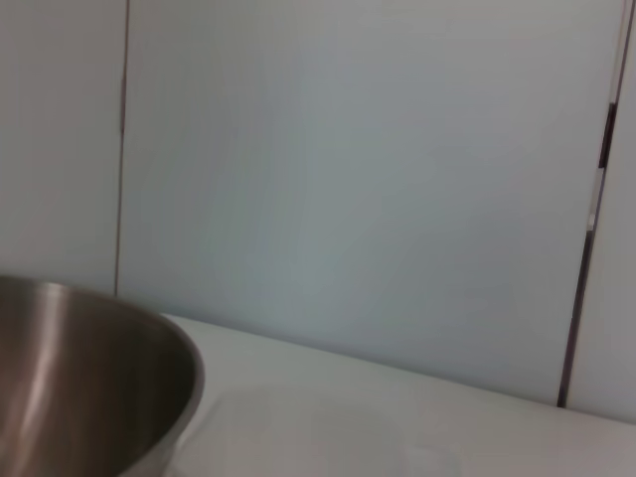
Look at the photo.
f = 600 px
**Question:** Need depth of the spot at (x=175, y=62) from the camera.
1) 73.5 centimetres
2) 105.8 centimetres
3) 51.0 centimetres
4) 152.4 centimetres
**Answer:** 3)

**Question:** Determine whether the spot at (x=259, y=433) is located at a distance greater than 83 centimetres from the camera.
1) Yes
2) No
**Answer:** 2)

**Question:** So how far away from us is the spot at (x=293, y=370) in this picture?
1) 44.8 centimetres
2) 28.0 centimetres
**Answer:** 1)

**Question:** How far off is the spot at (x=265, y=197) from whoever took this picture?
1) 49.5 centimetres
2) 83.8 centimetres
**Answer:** 1)

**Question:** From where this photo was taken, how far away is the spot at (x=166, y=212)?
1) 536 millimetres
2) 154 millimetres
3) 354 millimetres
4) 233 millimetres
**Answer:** 1)

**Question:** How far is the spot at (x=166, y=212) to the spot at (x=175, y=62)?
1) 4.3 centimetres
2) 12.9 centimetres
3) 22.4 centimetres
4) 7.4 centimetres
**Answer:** 2)

